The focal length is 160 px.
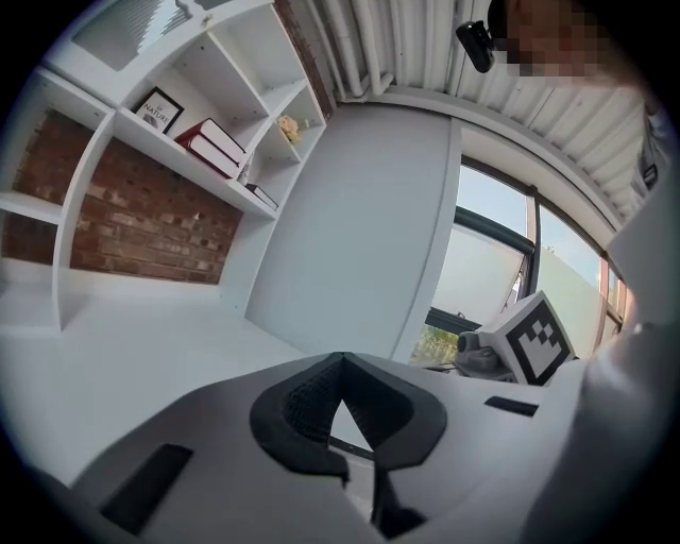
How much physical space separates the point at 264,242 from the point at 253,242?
0.068 metres

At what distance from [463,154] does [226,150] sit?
1899mm

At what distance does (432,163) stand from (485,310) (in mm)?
1230

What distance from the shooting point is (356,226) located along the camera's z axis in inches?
37.95

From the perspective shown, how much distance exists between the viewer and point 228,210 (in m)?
0.736

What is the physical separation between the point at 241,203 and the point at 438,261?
1.039 m

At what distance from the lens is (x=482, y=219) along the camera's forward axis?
1.035 m

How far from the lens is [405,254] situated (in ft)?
2.900

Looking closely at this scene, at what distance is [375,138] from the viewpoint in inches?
40.35

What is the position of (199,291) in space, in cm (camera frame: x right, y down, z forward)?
(-69.4, 9.7, 63.6)

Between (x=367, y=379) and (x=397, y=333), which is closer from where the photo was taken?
(x=367, y=379)

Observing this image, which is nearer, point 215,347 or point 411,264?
point 215,347

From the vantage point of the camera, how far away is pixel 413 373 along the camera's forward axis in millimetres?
76

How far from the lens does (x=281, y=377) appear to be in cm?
6.9

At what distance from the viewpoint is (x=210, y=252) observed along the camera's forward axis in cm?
71.7

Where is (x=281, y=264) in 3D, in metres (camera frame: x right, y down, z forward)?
(-0.405, -0.054, 1.048)

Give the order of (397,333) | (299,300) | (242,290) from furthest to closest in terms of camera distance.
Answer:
(299,300) > (397,333) > (242,290)

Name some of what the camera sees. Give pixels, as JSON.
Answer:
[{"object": "desktop", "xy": [139, 350]}]
